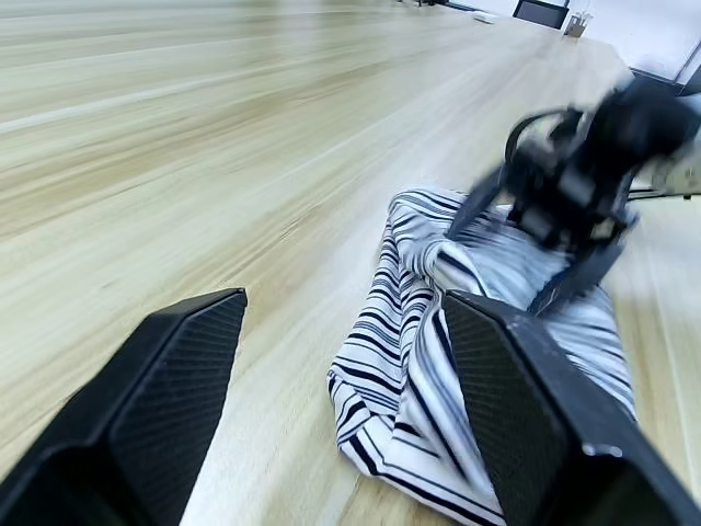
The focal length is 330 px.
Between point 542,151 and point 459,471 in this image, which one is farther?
point 542,151

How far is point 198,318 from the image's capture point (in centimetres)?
7.3

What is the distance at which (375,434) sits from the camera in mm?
146

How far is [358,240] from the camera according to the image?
250 millimetres

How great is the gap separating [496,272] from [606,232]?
2.84 inches

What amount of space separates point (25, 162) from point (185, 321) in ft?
0.94

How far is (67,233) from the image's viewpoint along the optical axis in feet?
0.66

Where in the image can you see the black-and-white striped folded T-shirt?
(378, 356)

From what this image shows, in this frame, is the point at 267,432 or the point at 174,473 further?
the point at 267,432

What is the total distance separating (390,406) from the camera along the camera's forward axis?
0.515 ft

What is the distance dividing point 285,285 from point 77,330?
103mm

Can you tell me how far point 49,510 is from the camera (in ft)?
0.14

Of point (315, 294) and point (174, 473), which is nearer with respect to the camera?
point (174, 473)

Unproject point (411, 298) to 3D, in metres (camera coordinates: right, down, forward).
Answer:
(0.036, 0.011, 0.206)

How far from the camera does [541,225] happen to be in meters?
0.23

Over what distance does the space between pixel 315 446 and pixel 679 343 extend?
0.26 metres

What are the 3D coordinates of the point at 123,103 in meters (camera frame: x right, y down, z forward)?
(-0.231, -0.179, 0.333)

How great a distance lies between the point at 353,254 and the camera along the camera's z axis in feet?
0.78
